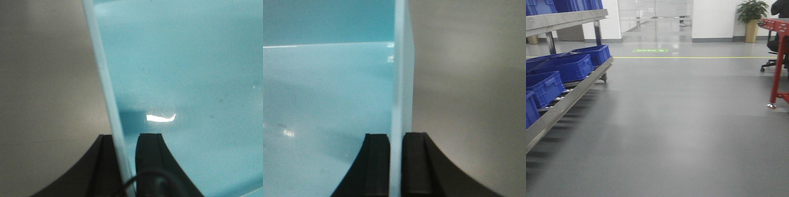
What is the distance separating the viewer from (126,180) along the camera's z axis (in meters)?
0.07

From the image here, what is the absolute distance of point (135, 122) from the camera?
0.17 meters

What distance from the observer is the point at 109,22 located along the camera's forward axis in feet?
0.55

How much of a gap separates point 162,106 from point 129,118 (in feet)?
0.10

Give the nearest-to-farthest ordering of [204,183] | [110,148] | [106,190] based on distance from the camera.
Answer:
[106,190] → [110,148] → [204,183]

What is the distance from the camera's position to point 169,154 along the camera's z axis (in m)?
0.09

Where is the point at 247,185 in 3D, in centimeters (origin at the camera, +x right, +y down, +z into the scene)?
(10.6, 8.4, 17.8)

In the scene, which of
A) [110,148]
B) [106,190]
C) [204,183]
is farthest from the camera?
[204,183]

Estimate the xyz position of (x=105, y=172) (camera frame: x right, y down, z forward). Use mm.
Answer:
(-8, 32, 78)

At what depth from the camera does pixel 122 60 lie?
172 mm

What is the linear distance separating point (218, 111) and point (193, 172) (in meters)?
0.06

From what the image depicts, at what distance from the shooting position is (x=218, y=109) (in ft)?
0.60

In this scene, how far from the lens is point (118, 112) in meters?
0.17

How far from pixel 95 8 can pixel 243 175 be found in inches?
7.53

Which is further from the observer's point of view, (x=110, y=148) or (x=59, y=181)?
(x=110, y=148)

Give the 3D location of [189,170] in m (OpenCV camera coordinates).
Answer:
(0.052, 0.067, 0.168)

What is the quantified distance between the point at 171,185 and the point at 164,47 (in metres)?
0.13

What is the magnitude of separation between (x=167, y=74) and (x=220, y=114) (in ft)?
0.20

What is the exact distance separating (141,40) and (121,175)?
0.12 m

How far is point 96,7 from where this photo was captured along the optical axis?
16.3 cm

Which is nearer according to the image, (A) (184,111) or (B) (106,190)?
(B) (106,190)

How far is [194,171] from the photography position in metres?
0.17
